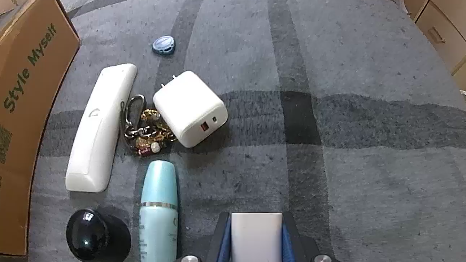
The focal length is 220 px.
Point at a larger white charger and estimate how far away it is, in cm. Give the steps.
Position in the image: (191, 110)
Edges: (167, 125), (211, 90)
Apparent span = sqrt((211 - 167)**2 + (125 - 90)**2) = 56 px
Real span ~ 4.1 cm
Distance = focal length * real span / apparent span = 220 * 4.1 / 56 = 16.1 cm
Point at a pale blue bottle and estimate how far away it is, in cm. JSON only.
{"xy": [159, 214], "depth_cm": 12.5}
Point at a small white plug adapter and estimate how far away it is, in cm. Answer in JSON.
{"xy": [256, 240], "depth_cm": 10.6}
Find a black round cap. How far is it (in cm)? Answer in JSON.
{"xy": [95, 236], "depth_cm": 10.5}
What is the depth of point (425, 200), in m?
0.142
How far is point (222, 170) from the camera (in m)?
0.155
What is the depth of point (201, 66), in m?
0.192
